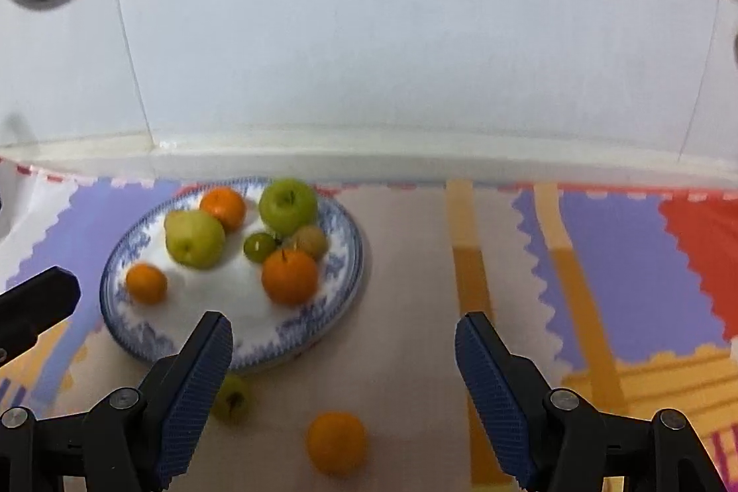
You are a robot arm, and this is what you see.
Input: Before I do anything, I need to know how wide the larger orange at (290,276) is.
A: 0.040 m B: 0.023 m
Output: A
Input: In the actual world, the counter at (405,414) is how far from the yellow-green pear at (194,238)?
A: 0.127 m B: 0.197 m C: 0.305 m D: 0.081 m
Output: B
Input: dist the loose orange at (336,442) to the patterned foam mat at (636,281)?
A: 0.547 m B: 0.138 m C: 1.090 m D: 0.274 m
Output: D
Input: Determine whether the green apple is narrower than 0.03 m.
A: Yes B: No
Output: B
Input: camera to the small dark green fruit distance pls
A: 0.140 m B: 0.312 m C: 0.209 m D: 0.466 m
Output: B
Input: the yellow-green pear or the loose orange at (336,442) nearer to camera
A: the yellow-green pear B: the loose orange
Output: B
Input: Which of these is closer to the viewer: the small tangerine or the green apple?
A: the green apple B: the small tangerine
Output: B
